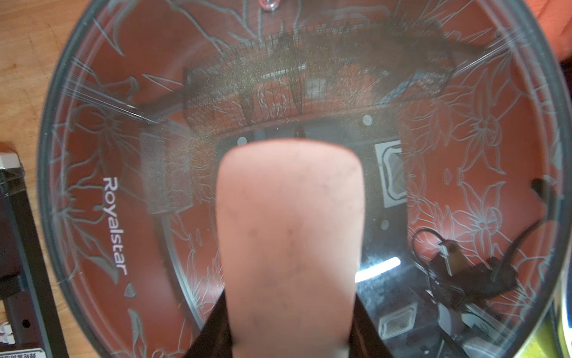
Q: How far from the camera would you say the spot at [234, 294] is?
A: ~2.5in.
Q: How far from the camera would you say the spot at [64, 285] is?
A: ~5.0in.
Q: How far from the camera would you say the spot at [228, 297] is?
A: ~2.6in.
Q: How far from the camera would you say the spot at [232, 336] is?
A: ~2.7in.
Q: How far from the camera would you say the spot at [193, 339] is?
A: ~6.3in.
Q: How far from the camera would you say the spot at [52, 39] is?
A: ~8.2in.
